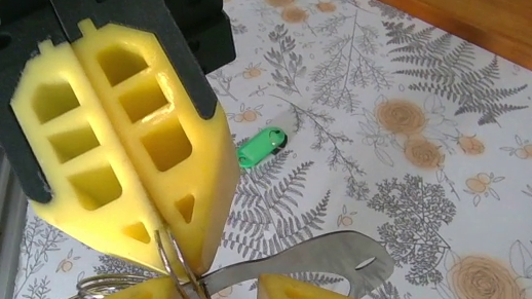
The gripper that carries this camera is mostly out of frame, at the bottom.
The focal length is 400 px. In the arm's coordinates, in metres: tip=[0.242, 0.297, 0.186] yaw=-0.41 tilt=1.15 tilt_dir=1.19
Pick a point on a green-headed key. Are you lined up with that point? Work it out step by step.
Green-headed key: pixel (262, 146)
Spot straight below the gripper: below the image
Error right in the image ≈ 0.030 m
Error up in the image ≈ 0.178 m
Image right, in the arm's axes = (cos(yaw), sin(yaw)) = (cos(-0.41), sin(-0.41)) = (0.917, -0.399)
Image up, in the arm's axes = (-sin(yaw), cos(yaw)) = (0.399, 0.917)
Move = error right × image right + error up × image up = 0.030 × (0.917, -0.399) + 0.178 × (0.399, 0.917) = (0.099, 0.151) m
Target = tip + move = (0.242, 0.297) + (0.099, 0.151) = (0.341, 0.448) m
Length of the move = √(0.099² + 0.151²) = 0.181 m
Lined up (within 0.02 m)? 0.181 ≥ 0.02, so no
